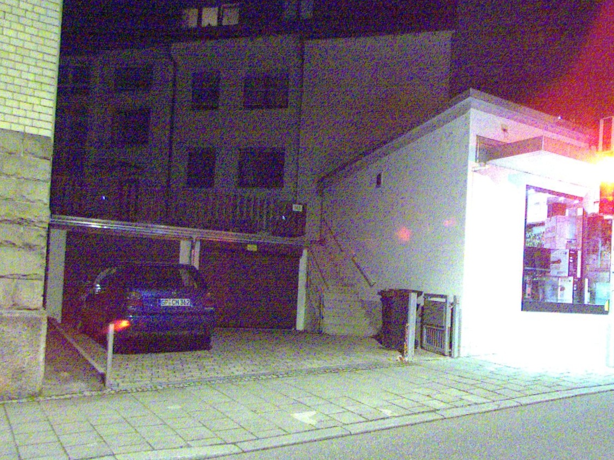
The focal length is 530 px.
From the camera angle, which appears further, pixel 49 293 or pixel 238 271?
pixel 238 271

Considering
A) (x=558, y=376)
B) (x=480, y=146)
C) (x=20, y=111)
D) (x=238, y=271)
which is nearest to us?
(x=20, y=111)

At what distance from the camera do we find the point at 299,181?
1776cm

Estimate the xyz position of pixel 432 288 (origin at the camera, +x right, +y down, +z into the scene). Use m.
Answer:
(2.30, 1.04, 9.83)

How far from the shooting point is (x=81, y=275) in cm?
1179

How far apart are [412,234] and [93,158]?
1353 cm

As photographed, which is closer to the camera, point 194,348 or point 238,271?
point 194,348

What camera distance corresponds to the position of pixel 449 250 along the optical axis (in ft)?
30.6

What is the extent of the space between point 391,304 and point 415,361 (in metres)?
1.98

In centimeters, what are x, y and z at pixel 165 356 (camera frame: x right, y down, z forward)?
(-207, 177, 765)

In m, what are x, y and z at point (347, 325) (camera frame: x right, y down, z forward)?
(0.92, 2.11, 12.17)

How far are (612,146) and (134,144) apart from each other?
14945mm

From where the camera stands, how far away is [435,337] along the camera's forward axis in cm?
955

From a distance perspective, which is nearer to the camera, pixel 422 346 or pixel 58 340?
pixel 58 340

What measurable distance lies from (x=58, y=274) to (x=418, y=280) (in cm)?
774

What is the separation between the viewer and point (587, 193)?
31.2ft

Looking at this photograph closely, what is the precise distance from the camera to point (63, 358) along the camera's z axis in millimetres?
7173

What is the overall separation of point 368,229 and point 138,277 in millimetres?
6400

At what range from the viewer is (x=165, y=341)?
29.3 feet

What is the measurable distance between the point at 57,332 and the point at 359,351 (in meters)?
5.20

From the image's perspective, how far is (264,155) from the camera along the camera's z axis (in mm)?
18989

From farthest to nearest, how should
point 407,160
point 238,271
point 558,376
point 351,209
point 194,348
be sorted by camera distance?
point 351,209, point 238,271, point 407,160, point 194,348, point 558,376

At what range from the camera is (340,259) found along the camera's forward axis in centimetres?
1473
